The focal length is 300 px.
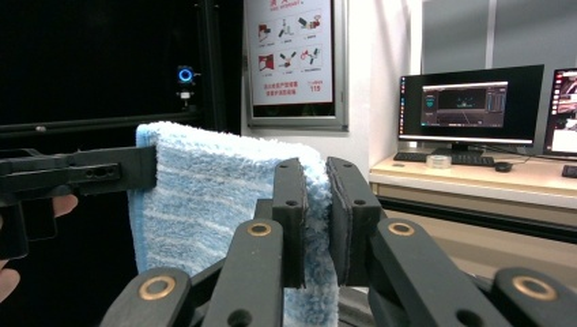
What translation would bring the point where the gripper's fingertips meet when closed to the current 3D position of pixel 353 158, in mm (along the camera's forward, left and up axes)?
(1296, -301, 28)

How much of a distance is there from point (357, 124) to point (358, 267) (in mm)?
1336

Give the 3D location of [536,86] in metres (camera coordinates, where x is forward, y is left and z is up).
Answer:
(1.285, -1.090, 0.335)

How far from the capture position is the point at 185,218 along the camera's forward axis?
16.9 cm

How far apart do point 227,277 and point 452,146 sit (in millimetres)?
1841

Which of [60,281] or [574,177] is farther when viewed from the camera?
[60,281]

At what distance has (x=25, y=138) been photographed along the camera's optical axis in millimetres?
995

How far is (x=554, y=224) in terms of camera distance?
31.13 inches

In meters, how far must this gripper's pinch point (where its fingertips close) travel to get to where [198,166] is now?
0.08

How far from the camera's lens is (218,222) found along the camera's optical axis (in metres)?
0.16

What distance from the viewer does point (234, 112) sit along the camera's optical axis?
1.51 meters

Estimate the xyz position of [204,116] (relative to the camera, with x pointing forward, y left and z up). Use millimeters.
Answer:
(1509, 424, 238)

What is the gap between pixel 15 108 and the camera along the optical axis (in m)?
0.98

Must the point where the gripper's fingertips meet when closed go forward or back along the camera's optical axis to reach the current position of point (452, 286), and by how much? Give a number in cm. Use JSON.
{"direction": "back", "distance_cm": 6.1}

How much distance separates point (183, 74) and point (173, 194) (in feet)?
4.61

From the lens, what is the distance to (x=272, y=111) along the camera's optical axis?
5.329 ft

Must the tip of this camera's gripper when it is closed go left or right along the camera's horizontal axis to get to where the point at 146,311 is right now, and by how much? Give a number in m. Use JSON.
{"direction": "left", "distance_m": 0.032}

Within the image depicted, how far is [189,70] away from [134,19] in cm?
30.3

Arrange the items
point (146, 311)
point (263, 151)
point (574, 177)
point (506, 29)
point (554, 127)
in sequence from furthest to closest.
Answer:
point (506, 29) > point (554, 127) > point (574, 177) > point (263, 151) > point (146, 311)

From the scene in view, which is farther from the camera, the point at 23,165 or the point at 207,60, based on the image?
the point at 207,60

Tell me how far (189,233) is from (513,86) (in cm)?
163.8

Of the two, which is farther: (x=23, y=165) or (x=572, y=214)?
(x=572, y=214)

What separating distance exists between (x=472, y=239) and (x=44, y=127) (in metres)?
1.67

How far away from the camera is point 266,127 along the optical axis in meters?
1.68

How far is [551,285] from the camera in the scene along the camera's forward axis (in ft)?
0.17

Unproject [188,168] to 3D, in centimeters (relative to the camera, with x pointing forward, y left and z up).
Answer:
(16.4, 5.5, -0.3)

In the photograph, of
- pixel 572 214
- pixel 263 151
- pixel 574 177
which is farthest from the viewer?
pixel 574 177
